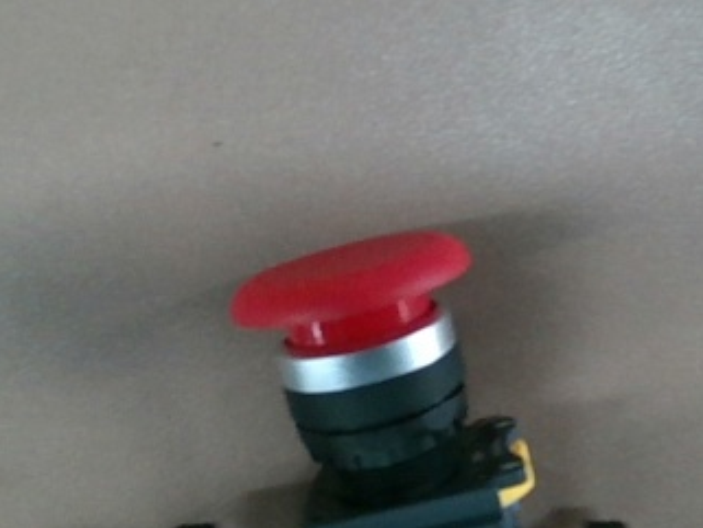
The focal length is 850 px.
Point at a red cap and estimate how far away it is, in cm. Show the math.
Position in the image: (355, 296)
Opposite edges: (245, 326), (467, 266)
Span in pixels = sqrt((467 - 245)^2 + (326 - 266)^2) = 230 px
Actual span ≈ 3.8 cm
Depth = focal length * actual span / span in pixels = 850 * 3.8 / 230 = 14.0 cm
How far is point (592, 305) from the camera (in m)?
0.158
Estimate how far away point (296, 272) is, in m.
0.147
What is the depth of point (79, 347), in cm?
15.8
